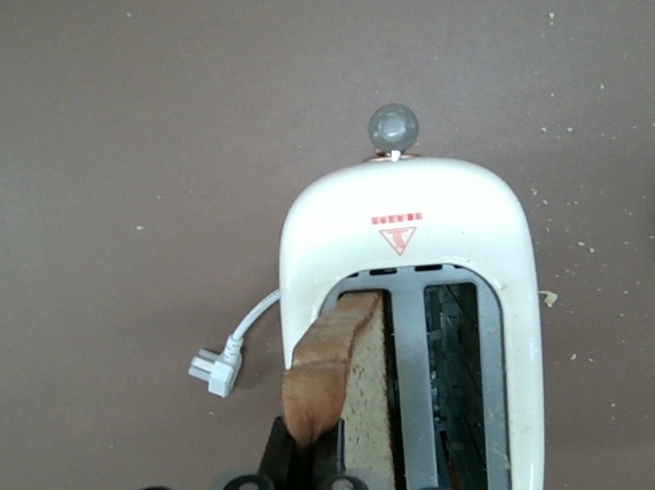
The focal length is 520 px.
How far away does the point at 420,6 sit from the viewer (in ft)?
1.26

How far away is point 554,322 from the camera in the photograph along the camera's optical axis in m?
0.40

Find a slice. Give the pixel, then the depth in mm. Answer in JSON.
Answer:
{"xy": [342, 373], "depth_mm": 150}

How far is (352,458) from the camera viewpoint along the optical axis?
0.17 meters

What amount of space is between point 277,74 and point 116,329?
0.813 feet

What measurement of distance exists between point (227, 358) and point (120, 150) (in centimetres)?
18.7

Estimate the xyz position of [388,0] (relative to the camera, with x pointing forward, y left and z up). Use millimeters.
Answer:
(386, -45, 183)

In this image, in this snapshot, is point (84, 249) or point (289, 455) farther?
point (84, 249)

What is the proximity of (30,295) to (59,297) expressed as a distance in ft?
0.09

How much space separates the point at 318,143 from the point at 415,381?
213 mm

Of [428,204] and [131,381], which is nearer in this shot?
[428,204]

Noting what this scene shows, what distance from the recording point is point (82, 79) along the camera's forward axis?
41.5 centimetres

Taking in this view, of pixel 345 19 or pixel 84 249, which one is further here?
pixel 84 249

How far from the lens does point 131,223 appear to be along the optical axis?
42.5cm

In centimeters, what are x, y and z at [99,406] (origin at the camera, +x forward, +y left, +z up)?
(44.7, 19.7, -14.0)

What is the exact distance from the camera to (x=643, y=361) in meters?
0.40

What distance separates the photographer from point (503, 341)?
247 mm

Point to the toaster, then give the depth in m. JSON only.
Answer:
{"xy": [515, 326], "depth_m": 0.245}

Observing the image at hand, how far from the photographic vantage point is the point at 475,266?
0.24m
